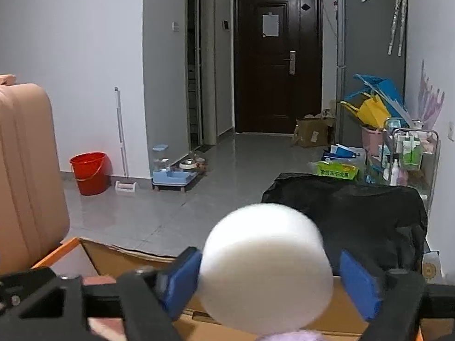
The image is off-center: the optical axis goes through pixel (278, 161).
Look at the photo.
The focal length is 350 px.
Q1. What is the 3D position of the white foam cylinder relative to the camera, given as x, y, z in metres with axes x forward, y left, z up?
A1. (0.117, 0.002, -0.034)

